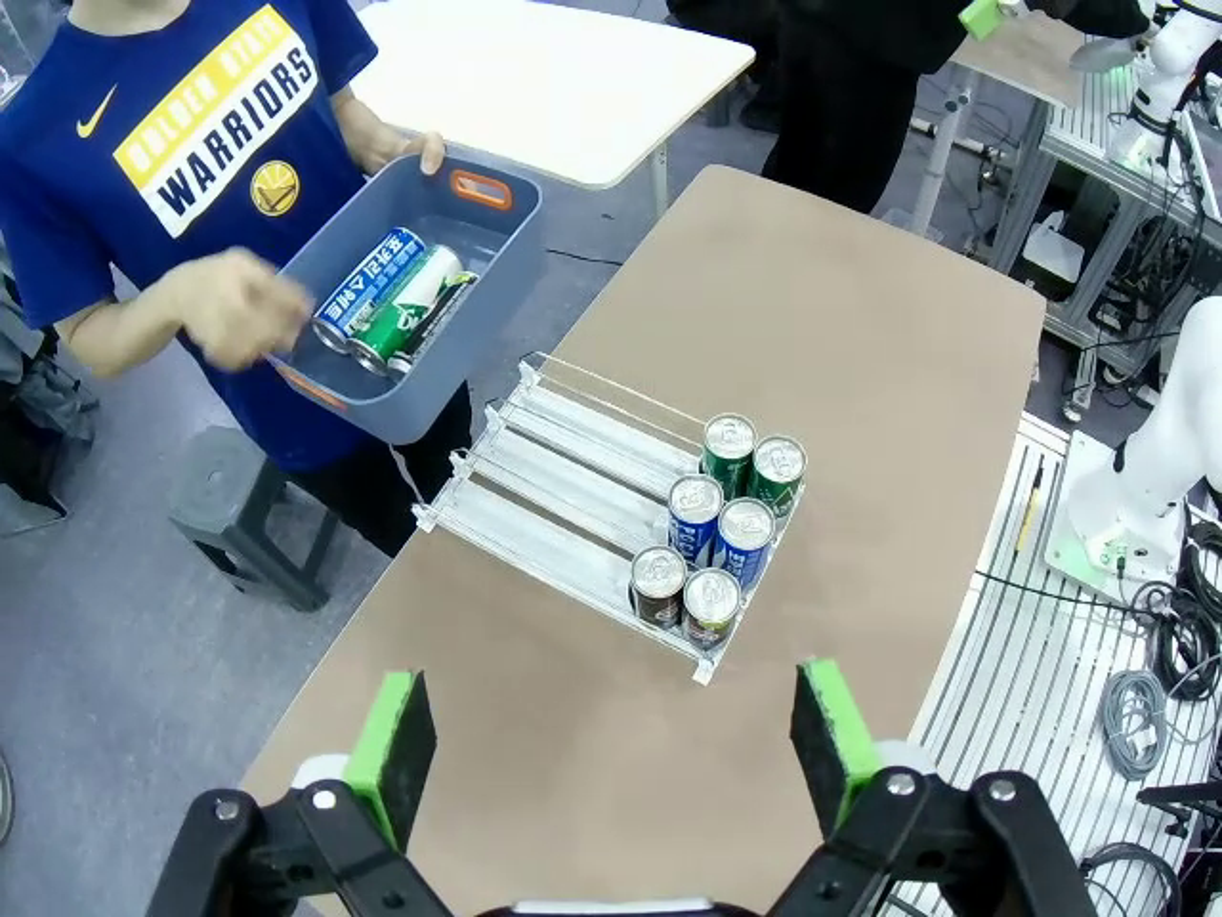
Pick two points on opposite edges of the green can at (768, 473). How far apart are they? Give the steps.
Actual span ≈ 4.8 cm
Endpoints: (752, 469), (800, 481)
Span in the image = sqrt((800 - 752)^2 + (481 - 469)^2) = 49 px
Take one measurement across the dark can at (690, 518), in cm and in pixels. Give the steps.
Actual span ≈ 4.4 cm
Endpoints: (671, 514), (717, 524)
Span in the image = sqrt((717 - 671)^2 + (524 - 514)^2) = 47 px
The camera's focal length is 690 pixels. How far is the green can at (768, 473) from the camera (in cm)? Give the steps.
Distance = focal length * actual span / span in the image = 690 * 4.8 / 49 = 67.6 cm
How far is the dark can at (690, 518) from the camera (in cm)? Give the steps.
Distance = focal length * actual span / span in the image = 690 * 4.4 / 47 = 64.6 cm
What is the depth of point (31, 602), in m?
1.697
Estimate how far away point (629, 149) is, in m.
1.115
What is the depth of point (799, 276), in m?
0.934
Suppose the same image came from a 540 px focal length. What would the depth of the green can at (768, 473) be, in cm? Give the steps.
Distance = focal length * actual span / span in the image = 540 * 4.8 / 49 = 52.9 cm
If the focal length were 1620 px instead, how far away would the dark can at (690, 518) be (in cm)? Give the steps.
Distance = focal length * actual span / span in the image = 1620 * 4.4 / 47 = 151.7 cm
